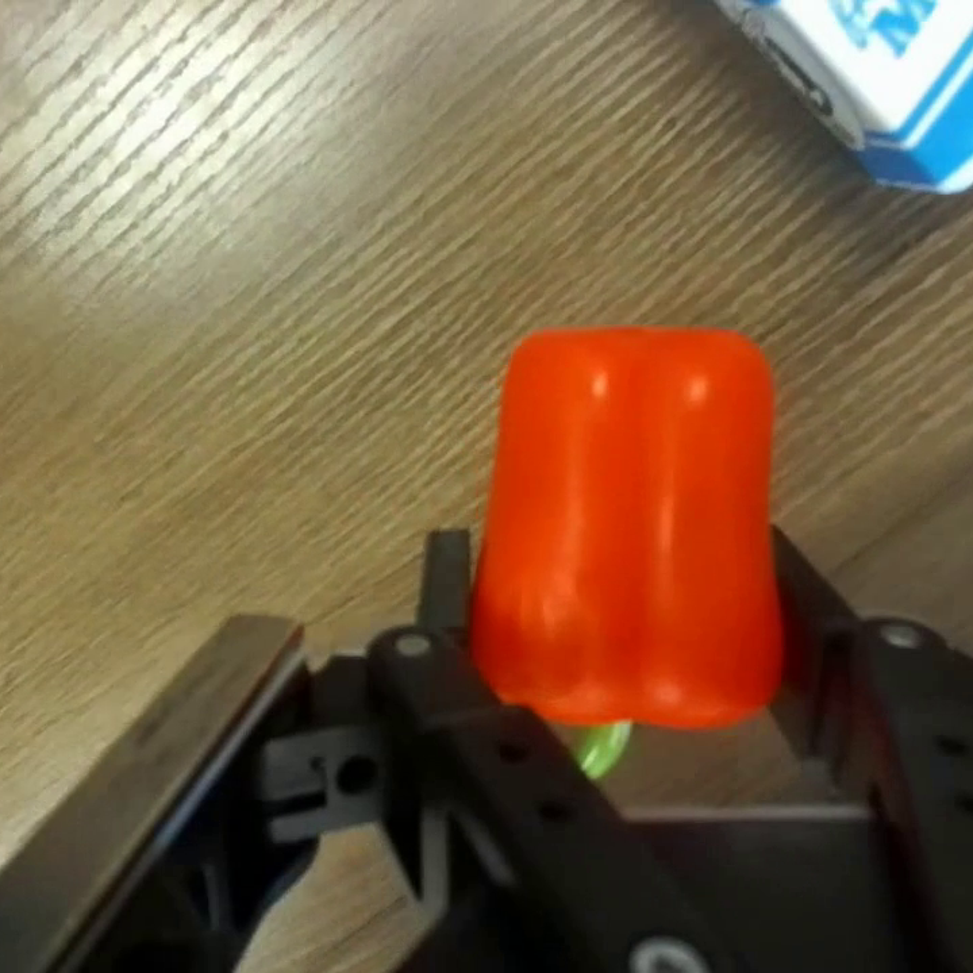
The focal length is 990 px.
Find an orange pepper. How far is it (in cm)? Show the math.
Location: (631, 527)
Edges: (627, 327), (627, 725)
Span in the image = 725 - 327 = 398 px
Actual span ~ 5.9 cm
Distance = focal length * actual span / span in the image = 990 * 5.9 / 398 = 14.7 cm
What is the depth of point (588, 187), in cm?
21.8
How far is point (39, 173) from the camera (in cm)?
22.7
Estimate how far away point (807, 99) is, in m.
0.198
